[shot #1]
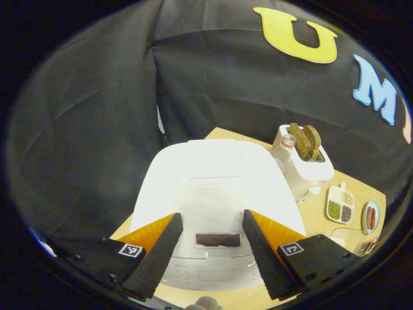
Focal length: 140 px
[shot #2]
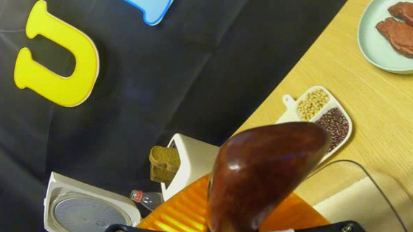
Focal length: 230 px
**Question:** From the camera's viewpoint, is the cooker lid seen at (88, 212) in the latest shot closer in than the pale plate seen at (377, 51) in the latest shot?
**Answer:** Nope.

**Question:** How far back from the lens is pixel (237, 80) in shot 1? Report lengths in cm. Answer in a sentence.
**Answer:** Along the camera's viewing axis, pixel (237, 80) in shot 1 is 49.0 cm out.

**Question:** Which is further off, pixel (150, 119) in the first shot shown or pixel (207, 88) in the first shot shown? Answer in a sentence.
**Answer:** As for pixel (150, 119) in the first shot shown and pixel (207, 88) in the first shot shown, the farther away is pixel (150, 119) in the first shot shown.

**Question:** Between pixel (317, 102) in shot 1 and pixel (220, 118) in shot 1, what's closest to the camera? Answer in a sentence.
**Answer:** When pixel (317, 102) in shot 1 and pixel (220, 118) in shot 1 are compared by distance to the camera, the closer is pixel (317, 102) in shot 1.

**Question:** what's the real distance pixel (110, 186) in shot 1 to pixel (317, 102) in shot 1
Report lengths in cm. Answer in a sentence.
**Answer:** A straight line from pixel (110, 186) in shot 1 to pixel (317, 102) in shot 1 would be 115.4 cm long.

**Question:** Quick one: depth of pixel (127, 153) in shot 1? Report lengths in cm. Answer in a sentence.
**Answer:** Measured from the camera, pixel (127, 153) in shot 1 is 70.2 cm away.

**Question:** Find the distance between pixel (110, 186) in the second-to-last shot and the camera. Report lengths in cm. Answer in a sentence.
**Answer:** Pixel (110, 186) in the second-to-last shot is at a depth of 65.8 cm.

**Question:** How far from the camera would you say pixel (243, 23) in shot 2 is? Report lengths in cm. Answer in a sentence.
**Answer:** From where the picture was taken, pixel (243, 23) in shot 2 is about 52.6 cm away.

